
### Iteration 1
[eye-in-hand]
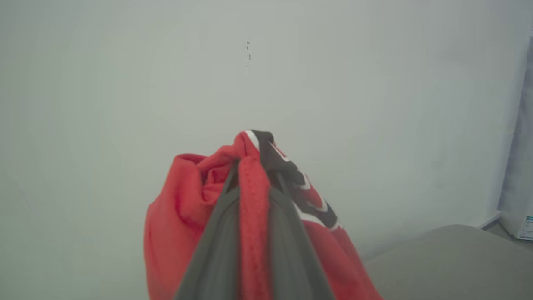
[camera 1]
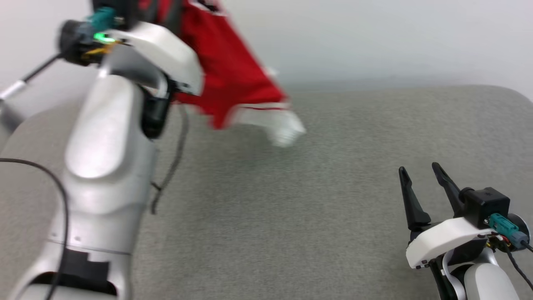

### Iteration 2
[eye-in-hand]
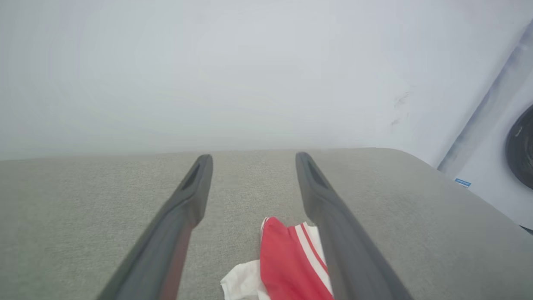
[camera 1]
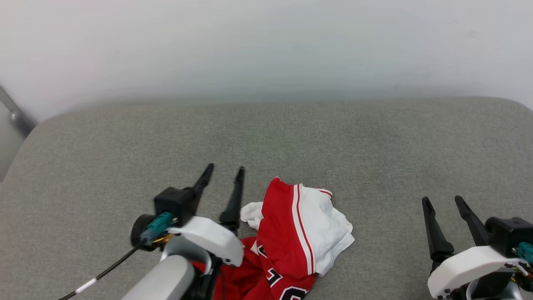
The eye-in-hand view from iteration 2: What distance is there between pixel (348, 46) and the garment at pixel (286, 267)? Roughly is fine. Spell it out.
Six hundred millimetres.
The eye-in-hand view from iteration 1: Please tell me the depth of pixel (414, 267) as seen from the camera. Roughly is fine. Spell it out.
Four hundred seventy-nine millimetres.
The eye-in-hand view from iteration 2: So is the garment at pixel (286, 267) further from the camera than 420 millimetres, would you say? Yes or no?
No.
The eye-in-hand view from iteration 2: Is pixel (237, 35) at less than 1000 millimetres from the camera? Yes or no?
Yes.
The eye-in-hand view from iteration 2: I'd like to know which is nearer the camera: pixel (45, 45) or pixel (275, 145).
Pixel (45, 45).
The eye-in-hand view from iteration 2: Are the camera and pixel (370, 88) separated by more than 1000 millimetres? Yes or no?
No.
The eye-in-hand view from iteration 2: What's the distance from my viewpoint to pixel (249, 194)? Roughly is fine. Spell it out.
Three hundred forty-two millimetres.
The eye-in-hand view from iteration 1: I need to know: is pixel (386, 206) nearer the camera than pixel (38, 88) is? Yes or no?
No.
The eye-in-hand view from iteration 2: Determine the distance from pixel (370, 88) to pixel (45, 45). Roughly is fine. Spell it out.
Eight hundred forty-six millimetres.
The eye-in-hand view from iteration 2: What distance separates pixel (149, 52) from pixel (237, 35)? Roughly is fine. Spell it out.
One hundred ninety-nine millimetres.
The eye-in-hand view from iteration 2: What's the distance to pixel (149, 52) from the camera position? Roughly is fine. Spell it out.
Four hundred forty-nine millimetres.
